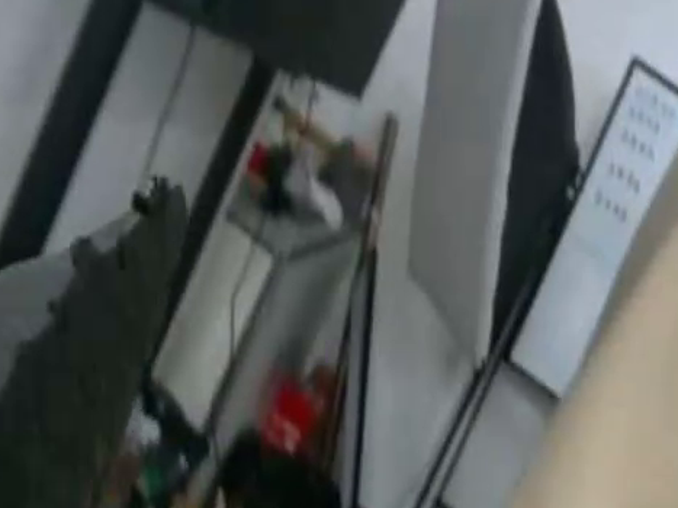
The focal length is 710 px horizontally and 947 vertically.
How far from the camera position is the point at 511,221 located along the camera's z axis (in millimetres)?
1523

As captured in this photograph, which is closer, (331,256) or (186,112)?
(186,112)

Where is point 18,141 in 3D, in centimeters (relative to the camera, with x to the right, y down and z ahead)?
(-39.8, -10.7, 92.8)

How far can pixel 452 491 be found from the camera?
268.4 centimetres

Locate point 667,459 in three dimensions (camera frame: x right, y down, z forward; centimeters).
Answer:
(35.2, 16.6, 73.0)

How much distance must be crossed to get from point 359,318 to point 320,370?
23.2 centimetres

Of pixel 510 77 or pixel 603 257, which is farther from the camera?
pixel 603 257

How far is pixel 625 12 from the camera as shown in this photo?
238.5cm

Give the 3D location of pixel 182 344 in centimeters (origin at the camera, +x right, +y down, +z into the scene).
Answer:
(-37.3, 16.2, 176.9)

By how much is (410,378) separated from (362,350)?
0.792 ft

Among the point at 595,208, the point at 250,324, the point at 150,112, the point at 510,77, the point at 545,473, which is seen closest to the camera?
the point at 545,473

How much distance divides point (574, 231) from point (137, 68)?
163.1 cm

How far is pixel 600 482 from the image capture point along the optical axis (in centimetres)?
76.2

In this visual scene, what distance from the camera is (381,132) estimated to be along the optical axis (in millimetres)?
2624

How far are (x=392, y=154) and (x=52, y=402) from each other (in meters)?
2.574

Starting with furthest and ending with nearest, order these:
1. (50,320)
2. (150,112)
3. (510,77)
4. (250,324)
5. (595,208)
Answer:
1. (595,208)
2. (250,324)
3. (510,77)
4. (150,112)
5. (50,320)

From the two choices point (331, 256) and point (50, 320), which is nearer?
point (50, 320)

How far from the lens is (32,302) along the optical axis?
3.69 inches

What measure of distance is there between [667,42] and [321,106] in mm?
1246

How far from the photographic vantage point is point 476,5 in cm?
151.6

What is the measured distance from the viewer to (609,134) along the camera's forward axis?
7.112ft

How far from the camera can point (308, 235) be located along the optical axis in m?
1.982

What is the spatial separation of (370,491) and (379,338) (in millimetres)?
462
